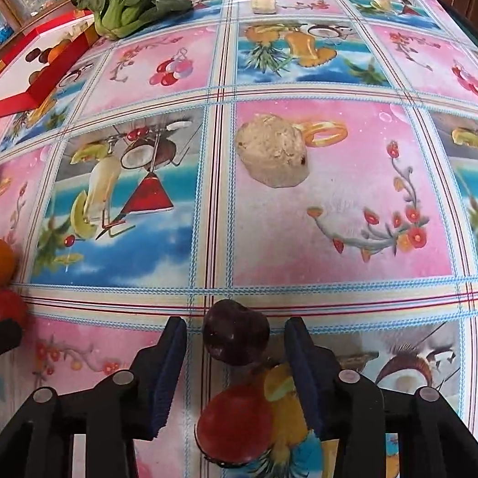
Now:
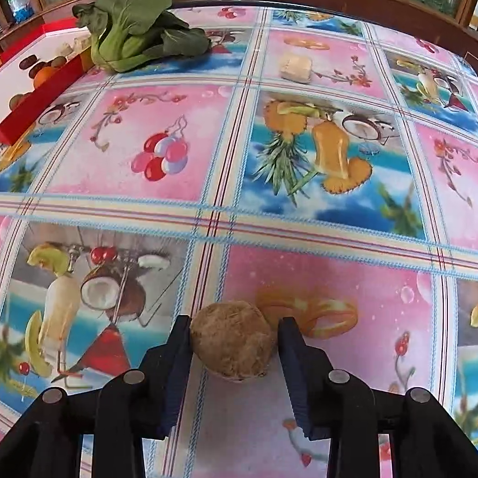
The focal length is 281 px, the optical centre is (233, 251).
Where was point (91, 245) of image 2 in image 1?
[126, 131]
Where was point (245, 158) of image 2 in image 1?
[236, 59]
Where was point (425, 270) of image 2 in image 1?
[396, 103]
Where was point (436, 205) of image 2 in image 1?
[397, 68]
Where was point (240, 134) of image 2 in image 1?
[230, 48]
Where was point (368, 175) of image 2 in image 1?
[334, 55]
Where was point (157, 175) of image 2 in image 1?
[171, 81]
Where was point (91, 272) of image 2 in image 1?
[129, 146]
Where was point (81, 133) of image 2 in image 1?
[101, 78]
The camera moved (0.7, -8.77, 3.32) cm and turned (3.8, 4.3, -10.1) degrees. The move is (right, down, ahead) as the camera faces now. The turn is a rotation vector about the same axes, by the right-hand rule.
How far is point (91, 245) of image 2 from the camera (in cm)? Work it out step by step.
In image 1: (126, 131)
Lens distortion: too large to triangulate
Depth ≈ 15.4 cm
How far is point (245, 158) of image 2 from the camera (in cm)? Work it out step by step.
In image 1: (236, 59)
Lens distortion: too large to triangulate
Depth ≈ 17.7 cm
